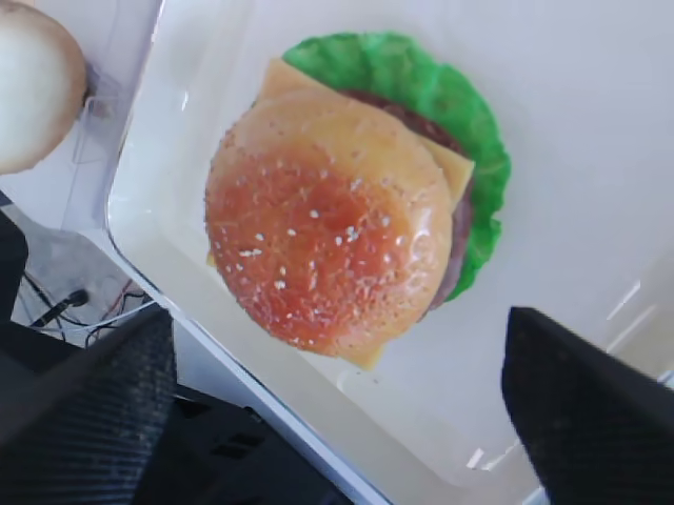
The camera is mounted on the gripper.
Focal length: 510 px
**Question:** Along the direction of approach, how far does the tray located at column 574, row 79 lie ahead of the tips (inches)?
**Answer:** I'd say 3.4 in.

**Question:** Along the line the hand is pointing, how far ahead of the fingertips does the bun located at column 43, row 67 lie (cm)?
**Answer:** Still 18.1 cm.

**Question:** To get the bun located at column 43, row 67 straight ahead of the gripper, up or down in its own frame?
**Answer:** The gripper should go up.

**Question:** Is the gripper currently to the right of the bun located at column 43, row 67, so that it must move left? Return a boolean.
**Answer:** True

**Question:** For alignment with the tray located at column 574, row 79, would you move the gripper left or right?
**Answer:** It's right for the tray located at column 574, row 79.

